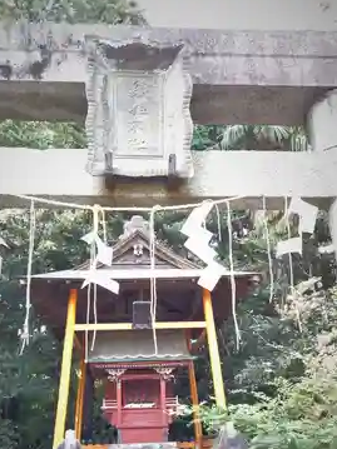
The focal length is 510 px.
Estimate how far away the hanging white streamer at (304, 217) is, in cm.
312.1
